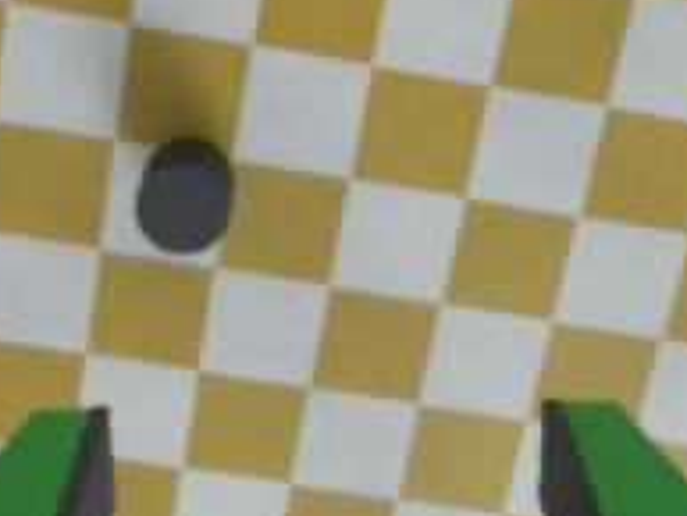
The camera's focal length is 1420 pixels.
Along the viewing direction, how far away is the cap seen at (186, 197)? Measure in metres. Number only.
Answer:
0.248
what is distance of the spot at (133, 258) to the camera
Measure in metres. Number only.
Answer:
0.271
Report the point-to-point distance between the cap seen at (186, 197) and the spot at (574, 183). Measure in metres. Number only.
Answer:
0.074
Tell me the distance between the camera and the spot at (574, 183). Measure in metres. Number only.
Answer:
0.267
